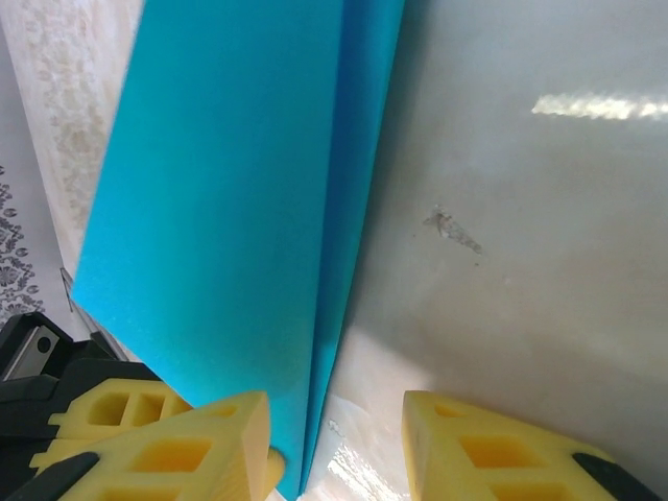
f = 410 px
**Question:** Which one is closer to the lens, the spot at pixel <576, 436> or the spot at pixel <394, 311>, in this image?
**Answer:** The spot at pixel <576, 436>.

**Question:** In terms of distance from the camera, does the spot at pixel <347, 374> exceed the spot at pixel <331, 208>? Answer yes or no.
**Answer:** Yes.

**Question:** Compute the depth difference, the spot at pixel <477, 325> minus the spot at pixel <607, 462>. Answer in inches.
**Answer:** 0.8 inches.

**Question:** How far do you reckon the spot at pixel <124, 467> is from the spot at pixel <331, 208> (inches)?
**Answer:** 2.4 inches.

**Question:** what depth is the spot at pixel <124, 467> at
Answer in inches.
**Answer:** 2.4 inches.

